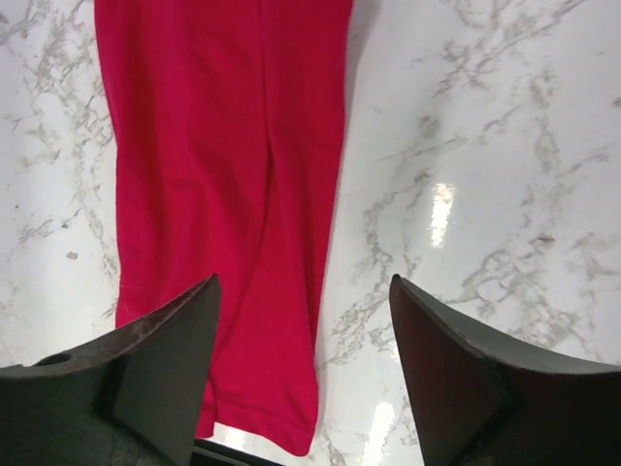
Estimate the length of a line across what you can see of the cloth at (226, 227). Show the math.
Real size ≈ 15.0 cm
Opposite edges: (117, 227), (329, 227)
Size in the image = 329 - 117 = 212 px
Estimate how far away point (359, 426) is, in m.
0.287
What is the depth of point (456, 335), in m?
0.088
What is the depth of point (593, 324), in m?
0.231
